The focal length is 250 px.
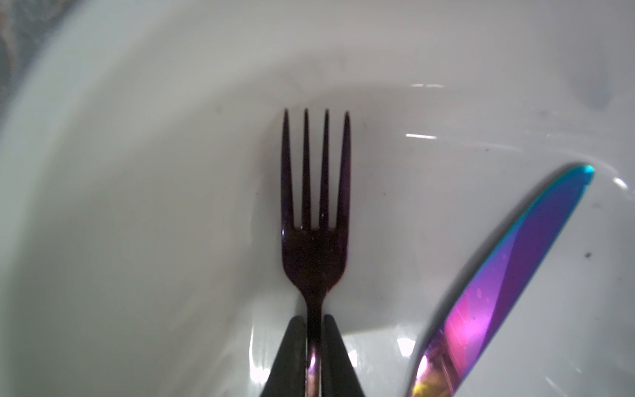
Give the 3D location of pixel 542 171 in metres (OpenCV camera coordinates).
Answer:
(0.074, -0.009, 0.083)

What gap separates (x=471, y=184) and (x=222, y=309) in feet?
0.336

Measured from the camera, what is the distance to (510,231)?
0.087m

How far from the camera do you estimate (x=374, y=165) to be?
86 mm

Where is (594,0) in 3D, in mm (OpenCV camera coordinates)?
(79, -53, 71)

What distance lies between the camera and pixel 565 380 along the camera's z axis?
0.096 meters

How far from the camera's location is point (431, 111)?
8.1cm

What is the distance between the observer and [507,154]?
8.2 cm

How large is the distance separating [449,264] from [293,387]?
0.064 meters

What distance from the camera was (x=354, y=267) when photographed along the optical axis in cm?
9.3

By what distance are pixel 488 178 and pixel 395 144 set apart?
33mm

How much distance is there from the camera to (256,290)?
0.321ft

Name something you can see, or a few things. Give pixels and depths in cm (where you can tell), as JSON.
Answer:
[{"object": "fork", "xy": [315, 257], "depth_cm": 8.9}, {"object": "tub", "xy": [116, 171]}]

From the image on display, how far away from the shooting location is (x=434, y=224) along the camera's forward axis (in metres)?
0.088
